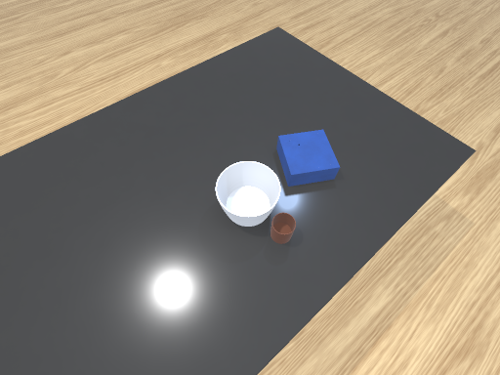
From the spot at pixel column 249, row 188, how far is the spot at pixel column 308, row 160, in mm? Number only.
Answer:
172
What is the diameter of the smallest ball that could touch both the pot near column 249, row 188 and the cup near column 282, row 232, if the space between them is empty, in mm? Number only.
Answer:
13
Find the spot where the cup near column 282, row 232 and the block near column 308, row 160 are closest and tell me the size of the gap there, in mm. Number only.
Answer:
112
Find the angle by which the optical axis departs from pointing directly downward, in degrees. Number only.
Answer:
31
